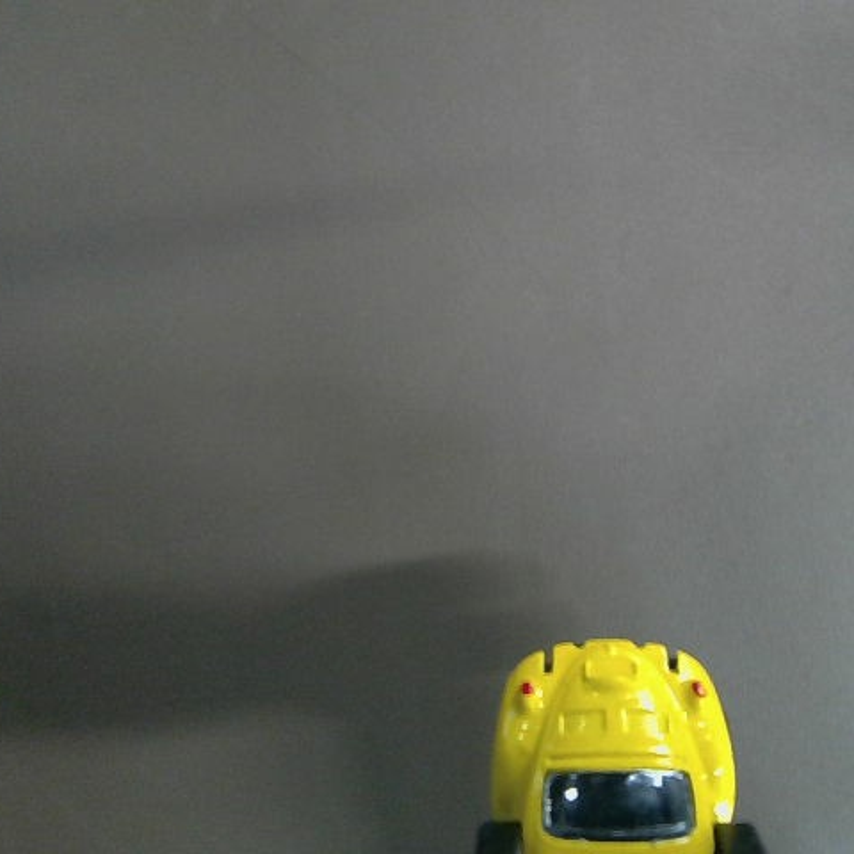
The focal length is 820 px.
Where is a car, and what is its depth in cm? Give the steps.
Position in the image: (611, 764)
Endpoints: (495, 746), (732, 746)
Size in the image = 732 - 495 = 237 px
Actual size ≈ 4.1 cm
Depth = focal length * actual size / size in the image = 820 * 4.1 / 237 = 14.2 cm
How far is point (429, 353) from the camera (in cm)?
24.6
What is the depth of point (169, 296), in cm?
24.6
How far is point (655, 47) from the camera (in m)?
0.247
